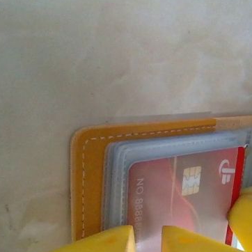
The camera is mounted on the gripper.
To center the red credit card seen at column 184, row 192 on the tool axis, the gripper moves 1.4 cm to the right and 0.9 cm up.
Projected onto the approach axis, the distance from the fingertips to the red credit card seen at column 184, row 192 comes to 1.5 cm.
